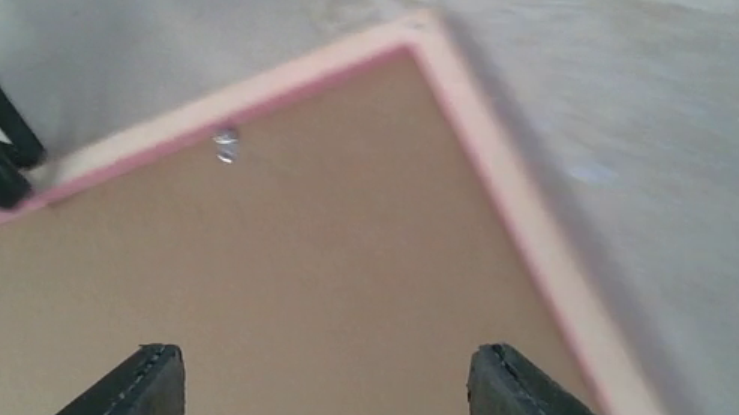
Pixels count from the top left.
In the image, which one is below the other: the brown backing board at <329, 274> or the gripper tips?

the gripper tips

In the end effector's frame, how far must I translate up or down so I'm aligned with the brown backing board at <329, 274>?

down by 7.9 cm

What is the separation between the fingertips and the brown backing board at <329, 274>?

15.9 cm

